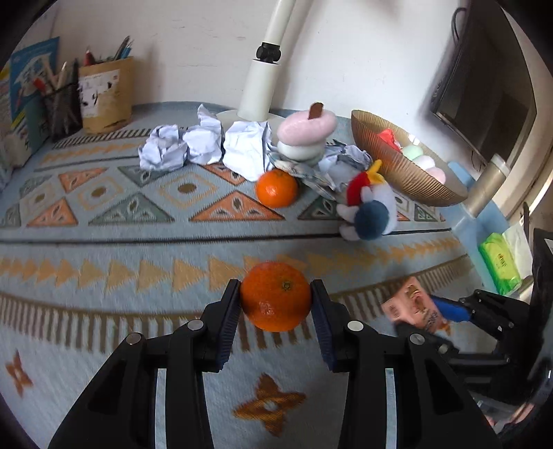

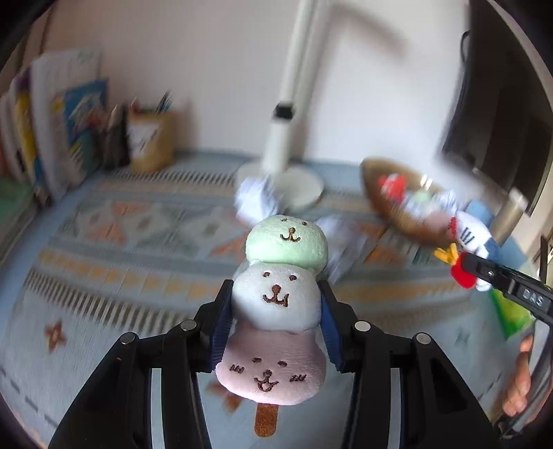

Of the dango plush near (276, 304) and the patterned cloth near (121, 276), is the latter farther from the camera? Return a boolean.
true
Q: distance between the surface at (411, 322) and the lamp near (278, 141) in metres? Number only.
0.344
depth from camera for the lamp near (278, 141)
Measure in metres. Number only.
0.349
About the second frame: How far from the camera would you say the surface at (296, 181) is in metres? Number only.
0.372
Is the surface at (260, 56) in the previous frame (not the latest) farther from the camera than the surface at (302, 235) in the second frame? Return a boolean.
true
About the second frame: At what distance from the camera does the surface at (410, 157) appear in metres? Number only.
0.449
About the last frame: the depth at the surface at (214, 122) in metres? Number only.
0.389
